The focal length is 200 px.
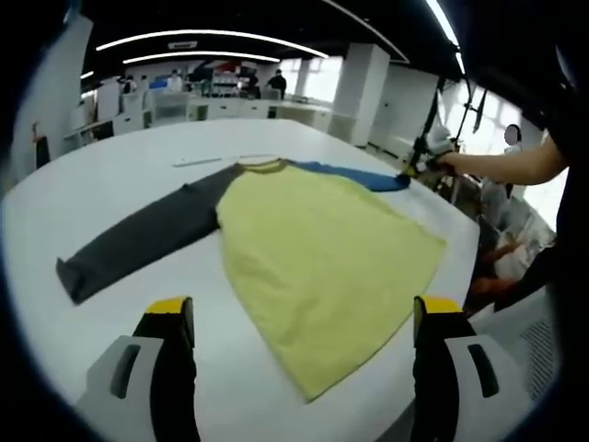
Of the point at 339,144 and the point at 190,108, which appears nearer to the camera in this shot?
the point at 339,144

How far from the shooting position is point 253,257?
220 millimetres

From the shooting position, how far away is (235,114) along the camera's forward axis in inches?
81.72

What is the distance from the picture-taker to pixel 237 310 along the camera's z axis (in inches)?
6.55

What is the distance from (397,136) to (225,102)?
3975 millimetres

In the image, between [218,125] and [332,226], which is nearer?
[332,226]

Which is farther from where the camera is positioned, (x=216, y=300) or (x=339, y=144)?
(x=339, y=144)

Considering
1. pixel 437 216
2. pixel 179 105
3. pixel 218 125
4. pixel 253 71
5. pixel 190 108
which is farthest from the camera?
pixel 253 71

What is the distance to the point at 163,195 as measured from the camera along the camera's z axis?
28.6cm

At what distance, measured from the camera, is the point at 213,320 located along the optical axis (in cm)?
15.0

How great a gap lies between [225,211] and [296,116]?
3.120 meters

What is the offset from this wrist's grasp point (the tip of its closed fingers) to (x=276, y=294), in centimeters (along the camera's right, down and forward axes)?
(-2.5, 2.9, 6.6)

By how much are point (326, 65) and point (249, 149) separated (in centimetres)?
561.4

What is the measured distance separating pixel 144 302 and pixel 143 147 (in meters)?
0.591

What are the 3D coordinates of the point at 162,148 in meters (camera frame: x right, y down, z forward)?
(-0.439, -0.213, 0.468)

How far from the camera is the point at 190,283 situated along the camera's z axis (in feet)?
0.578

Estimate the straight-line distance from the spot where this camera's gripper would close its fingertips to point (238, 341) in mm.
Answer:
82

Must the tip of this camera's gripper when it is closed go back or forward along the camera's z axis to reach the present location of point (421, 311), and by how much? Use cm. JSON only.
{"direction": "back", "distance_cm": 4.7}

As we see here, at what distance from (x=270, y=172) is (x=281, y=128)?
1.801ft

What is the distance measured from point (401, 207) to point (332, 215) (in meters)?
0.209

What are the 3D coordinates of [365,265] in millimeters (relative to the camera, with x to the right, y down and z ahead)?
(85, 66, 249)

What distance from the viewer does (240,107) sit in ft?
6.801

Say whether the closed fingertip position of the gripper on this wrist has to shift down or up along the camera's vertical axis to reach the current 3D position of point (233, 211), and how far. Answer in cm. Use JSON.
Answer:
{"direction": "up", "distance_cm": 5.9}

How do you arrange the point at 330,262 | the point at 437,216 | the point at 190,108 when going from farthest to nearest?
the point at 190,108
the point at 437,216
the point at 330,262

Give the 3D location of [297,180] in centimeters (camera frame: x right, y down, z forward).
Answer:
(-1.1, -7.9, 41.5)

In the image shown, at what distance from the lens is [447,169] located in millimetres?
413

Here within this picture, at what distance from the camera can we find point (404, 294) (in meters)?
0.217
